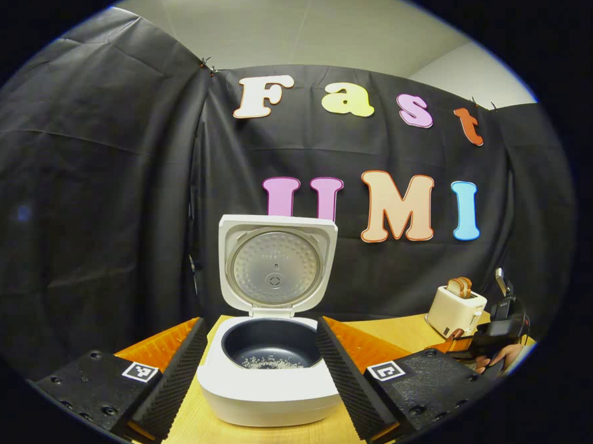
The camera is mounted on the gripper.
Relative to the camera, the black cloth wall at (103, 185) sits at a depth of 0.360m.
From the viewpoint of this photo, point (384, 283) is 0.812m away.
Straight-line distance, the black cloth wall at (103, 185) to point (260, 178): 0.607m.
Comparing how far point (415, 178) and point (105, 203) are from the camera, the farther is point (415, 178).
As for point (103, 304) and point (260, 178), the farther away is point (260, 178).
